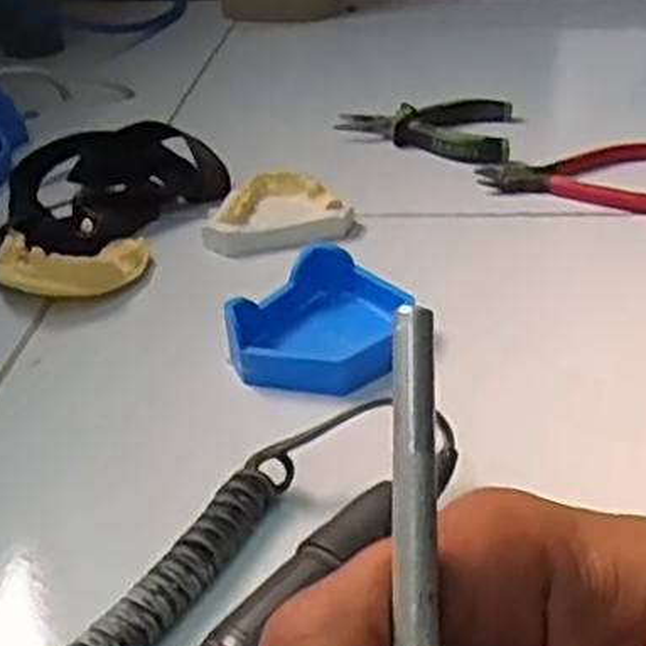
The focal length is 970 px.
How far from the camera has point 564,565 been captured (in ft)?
0.623

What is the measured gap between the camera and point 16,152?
60.7cm

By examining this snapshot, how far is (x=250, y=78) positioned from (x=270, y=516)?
0.654 meters

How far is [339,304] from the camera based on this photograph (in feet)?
1.445

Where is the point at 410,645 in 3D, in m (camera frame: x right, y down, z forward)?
(0.015, 0.055, 0.170)

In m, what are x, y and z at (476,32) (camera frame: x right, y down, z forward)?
(0.143, -0.271, 0.881)

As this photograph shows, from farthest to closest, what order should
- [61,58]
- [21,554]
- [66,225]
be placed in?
1. [61,58]
2. [66,225]
3. [21,554]

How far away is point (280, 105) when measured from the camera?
93.6 centimetres

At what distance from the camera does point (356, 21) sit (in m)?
0.868

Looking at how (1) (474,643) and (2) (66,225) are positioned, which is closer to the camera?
(1) (474,643)

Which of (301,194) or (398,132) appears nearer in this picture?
(301,194)

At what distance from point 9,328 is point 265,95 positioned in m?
0.538

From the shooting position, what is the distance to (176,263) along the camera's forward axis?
49.0 cm

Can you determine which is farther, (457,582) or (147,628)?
(147,628)

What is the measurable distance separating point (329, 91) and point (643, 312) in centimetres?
48.8

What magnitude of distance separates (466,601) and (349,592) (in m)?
0.024

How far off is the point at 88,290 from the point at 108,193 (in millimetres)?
97

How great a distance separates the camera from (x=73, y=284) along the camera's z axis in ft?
1.454

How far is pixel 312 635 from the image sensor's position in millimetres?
168

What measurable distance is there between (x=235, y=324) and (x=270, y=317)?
2.7cm

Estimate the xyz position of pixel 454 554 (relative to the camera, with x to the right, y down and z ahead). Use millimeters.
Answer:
(24, 42, 182)

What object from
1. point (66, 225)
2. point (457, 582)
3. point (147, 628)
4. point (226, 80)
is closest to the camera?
point (457, 582)

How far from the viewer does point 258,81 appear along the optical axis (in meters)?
0.914
